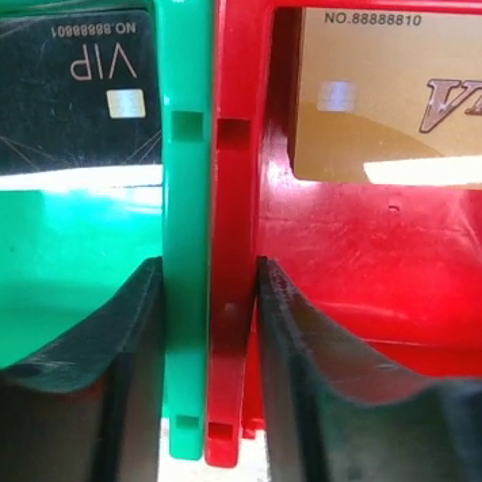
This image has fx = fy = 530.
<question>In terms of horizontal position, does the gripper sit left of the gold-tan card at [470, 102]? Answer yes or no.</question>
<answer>yes</answer>
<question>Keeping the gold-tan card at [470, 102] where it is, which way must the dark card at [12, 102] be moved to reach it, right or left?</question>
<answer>right</answer>
